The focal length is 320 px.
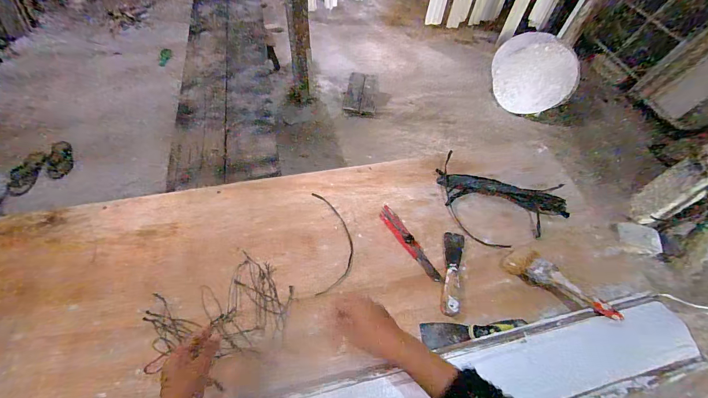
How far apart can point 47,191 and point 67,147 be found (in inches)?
9.80

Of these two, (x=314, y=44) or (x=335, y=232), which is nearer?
(x=335, y=232)

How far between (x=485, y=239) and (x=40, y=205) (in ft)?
6.749

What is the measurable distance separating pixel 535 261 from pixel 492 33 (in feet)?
7.570

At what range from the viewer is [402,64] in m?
2.274

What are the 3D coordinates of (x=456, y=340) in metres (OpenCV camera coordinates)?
(0.177, 0.245, 0.553)

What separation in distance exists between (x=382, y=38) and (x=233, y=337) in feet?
8.259

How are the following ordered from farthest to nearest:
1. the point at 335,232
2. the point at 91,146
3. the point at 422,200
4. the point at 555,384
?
the point at 91,146 → the point at 422,200 → the point at 335,232 → the point at 555,384

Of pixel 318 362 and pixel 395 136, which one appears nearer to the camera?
pixel 318 362

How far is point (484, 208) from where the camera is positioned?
738 mm

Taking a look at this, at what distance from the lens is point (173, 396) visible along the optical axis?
0.389m

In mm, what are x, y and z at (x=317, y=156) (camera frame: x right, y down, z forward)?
(-212, -251, 1866)

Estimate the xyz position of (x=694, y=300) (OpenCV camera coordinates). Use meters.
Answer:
(1.496, 0.448, 1.402)

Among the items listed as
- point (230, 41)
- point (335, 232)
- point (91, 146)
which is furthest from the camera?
point (91, 146)

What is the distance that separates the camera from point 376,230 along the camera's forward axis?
689 mm

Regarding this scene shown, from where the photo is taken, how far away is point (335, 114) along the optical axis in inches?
78.27

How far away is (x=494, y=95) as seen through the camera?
2.265m

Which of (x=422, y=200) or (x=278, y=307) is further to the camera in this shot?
(x=422, y=200)

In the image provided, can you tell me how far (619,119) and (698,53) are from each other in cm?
62.4

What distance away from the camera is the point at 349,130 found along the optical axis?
6.117ft

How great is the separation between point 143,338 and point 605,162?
218.7 cm

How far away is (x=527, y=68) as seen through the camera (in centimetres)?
208.3

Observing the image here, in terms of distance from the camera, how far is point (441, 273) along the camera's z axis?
24.84 inches
